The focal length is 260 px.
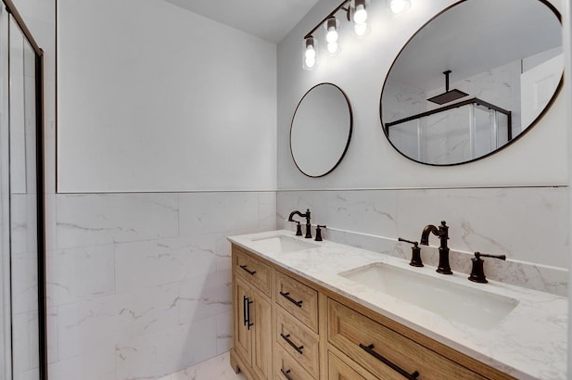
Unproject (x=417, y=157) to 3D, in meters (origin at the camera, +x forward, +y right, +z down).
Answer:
(1.23, 0.63, -0.16)

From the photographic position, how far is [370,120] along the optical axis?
4.81 ft

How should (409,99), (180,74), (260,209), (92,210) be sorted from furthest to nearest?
(260,209) > (180,74) > (92,210) > (409,99)

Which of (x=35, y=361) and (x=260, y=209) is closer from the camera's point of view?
(x=35, y=361)

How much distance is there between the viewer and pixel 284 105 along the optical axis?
7.20 feet

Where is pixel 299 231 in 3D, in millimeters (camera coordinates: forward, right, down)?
(1842, 100, 297)

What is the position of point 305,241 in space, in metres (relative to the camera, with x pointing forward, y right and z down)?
(1.71, 0.13, 0.34)

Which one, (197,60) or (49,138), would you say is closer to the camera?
(49,138)

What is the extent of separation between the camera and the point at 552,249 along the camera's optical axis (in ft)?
2.79

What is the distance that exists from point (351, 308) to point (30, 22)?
212 cm

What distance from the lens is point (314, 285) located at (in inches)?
40.1

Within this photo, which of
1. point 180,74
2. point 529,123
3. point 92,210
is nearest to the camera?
point 529,123

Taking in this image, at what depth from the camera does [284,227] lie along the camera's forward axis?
7.02 ft

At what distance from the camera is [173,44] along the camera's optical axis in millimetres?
1788

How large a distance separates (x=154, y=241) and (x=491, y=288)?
5.88ft

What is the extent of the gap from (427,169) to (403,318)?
767 mm

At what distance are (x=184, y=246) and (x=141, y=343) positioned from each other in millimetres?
654

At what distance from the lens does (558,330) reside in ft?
2.09

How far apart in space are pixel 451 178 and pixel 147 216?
68.8 inches

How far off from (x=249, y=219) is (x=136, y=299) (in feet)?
3.05

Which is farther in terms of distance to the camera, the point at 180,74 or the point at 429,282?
the point at 180,74

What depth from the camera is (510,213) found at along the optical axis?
94cm

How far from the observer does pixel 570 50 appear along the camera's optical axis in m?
0.41
